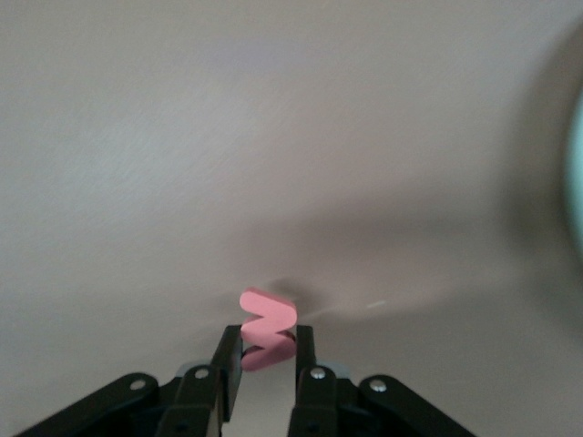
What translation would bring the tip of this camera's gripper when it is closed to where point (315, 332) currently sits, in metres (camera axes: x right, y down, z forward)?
(0.022, -0.001, 0.020)

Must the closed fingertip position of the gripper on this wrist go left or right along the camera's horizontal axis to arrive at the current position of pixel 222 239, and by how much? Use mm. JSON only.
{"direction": "left", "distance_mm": 26}

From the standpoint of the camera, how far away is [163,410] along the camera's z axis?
0.350 ft

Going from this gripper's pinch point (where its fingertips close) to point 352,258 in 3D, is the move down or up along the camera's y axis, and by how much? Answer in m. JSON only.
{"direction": "up", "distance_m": 0.040}

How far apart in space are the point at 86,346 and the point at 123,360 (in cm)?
2.2

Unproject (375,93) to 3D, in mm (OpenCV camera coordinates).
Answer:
(40, -62, 172)

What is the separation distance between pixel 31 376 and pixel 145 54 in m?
0.18

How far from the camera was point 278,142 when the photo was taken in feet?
0.58

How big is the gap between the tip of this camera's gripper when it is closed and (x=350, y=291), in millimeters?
49

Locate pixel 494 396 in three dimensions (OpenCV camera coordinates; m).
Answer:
(0.105, 0.093, 0.183)

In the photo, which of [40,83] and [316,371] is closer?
[316,371]

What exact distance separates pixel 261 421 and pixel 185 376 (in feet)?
0.31

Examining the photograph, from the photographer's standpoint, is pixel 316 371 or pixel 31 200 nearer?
pixel 316 371

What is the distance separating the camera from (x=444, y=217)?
0.18 metres

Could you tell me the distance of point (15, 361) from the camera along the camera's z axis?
0.19m

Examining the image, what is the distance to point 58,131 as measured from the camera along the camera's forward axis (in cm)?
18.0

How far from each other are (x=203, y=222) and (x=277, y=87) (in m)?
0.08

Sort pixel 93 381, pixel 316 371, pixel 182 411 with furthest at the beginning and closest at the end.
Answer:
pixel 93 381, pixel 316 371, pixel 182 411

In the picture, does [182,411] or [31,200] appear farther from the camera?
[31,200]

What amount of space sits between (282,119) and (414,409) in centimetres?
13.4

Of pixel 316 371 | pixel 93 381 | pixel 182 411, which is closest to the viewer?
pixel 182 411

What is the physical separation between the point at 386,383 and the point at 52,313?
0.18m

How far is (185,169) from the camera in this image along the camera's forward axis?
179mm

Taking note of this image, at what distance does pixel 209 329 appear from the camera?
18.6 centimetres

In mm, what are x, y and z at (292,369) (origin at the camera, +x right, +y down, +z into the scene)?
(-1, 79, 187)

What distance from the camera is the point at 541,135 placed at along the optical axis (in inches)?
6.63

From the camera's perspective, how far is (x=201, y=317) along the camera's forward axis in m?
0.19
